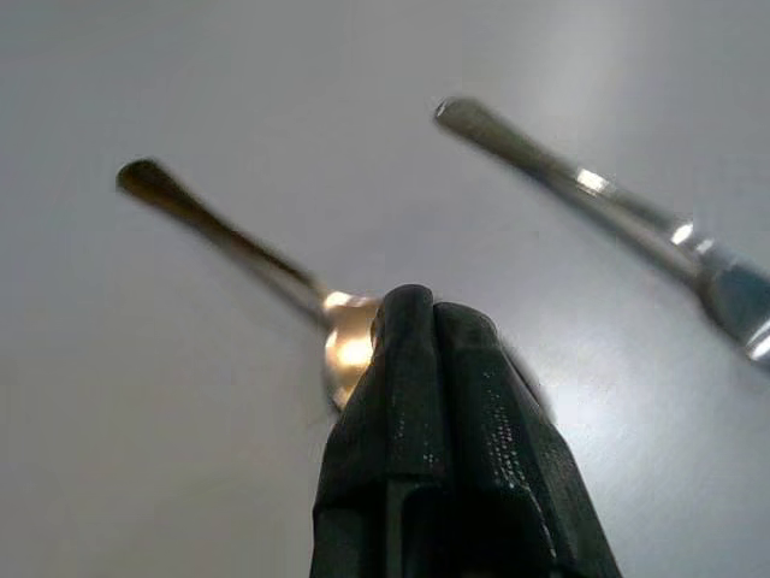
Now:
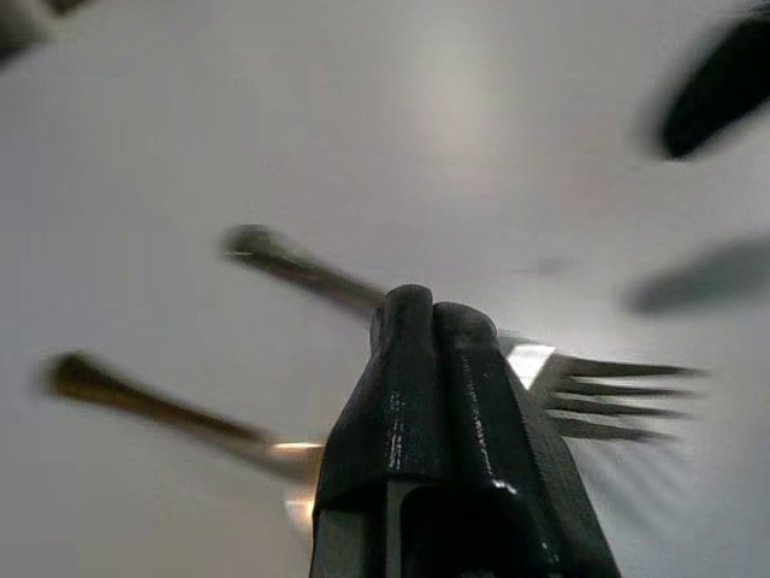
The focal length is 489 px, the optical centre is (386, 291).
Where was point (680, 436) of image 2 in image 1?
out of view
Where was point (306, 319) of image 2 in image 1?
[530, 210]
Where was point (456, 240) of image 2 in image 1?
[713, 179]
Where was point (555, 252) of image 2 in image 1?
out of view
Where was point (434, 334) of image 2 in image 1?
on the gripper
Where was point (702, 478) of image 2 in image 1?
out of view
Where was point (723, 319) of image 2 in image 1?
out of view
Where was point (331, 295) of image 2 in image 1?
[561, 195]
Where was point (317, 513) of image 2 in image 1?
on the gripper
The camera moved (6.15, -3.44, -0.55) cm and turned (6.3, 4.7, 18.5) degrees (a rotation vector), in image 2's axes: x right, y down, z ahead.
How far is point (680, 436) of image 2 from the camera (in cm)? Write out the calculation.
Match in image 1: out of view, so can't triangulate
Estimated depth ≈ 13.3 cm
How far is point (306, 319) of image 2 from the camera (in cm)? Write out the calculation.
Match in image 1: (530, 210)
Lens distortion: small
With the camera's turn undone = (530, 210) rotated by (-6.3, -4.7, -18.5) degrees = (463, 231)
Disparity in x = 463 - 306 = 157 px
Pixels from centre = 463 - 386 = 77 px
Depth = (focal length · move right - pixels from centre · move ahead) / disparity = (489 · 6.15 - 77 · (-0.55)) / 157 = (3007.35 - (-42.35)) / 157 = 3049.7 / 157 = 19.4 cm
